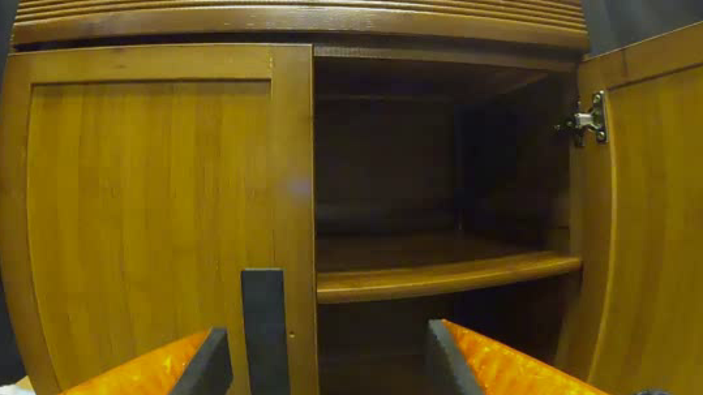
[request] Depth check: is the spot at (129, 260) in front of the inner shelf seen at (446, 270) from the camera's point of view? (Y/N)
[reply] Y
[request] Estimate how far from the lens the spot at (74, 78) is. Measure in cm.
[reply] ~28.0 centimeters
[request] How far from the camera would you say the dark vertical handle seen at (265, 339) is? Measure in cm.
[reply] ~30.1 centimeters
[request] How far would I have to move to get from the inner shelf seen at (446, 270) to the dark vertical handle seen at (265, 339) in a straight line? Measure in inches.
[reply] ~6.8 inches
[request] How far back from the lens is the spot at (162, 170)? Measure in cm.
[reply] ~30.5 centimeters
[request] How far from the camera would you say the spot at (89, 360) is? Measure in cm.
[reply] ~30.7 centimeters
